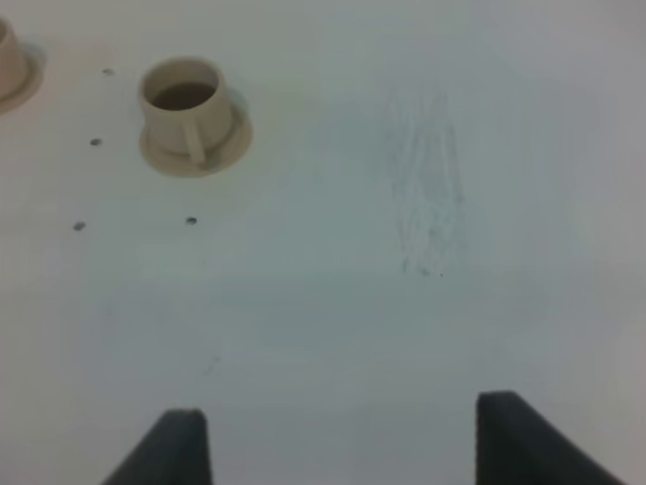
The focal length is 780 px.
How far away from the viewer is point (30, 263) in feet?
1.350

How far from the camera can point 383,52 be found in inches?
19.89

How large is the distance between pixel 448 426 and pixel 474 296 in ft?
0.234

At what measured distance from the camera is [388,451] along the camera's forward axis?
1.113 ft

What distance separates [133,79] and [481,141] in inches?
8.83

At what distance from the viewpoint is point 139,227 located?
42.3cm

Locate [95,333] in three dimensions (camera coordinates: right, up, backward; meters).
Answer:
(-0.112, -0.045, -0.382)

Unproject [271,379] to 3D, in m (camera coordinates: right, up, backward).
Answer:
(-0.024, -0.064, -0.363)

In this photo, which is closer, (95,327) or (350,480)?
(350,480)

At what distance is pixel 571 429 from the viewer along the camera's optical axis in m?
0.343

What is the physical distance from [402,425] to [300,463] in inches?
1.89

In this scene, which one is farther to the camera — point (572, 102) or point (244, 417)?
point (572, 102)

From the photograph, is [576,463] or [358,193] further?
[358,193]

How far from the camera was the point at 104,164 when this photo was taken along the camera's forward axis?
45.5cm

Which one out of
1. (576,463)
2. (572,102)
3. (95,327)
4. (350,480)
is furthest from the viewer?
(572,102)

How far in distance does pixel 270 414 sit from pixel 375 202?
0.136 meters

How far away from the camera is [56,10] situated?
0.549m

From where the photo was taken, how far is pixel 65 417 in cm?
35.5

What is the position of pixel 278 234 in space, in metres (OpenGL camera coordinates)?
(-0.024, 0.004, -0.417)

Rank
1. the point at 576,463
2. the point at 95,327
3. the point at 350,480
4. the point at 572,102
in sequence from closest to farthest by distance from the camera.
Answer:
1. the point at 576,463
2. the point at 350,480
3. the point at 95,327
4. the point at 572,102

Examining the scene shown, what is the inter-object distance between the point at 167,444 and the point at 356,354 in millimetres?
271

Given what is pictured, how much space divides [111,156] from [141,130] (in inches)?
1.00

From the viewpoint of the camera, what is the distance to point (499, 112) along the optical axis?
467 millimetres
